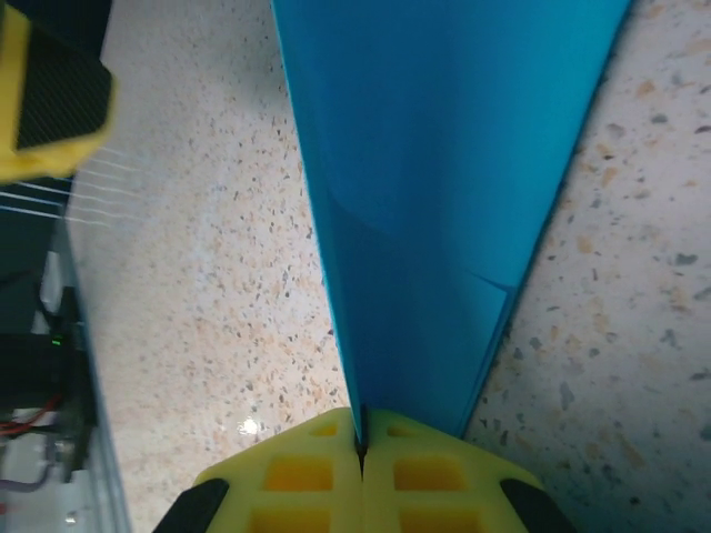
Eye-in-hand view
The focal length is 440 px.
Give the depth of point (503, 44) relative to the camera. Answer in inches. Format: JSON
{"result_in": 3.2}
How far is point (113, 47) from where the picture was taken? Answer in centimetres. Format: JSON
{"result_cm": 44.2}
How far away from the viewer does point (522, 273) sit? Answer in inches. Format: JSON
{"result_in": 3.1}
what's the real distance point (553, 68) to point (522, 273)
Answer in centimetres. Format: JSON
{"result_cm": 3.7}
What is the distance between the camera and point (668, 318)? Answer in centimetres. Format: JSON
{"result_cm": 6.3}
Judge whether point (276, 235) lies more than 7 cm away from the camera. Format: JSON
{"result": true}
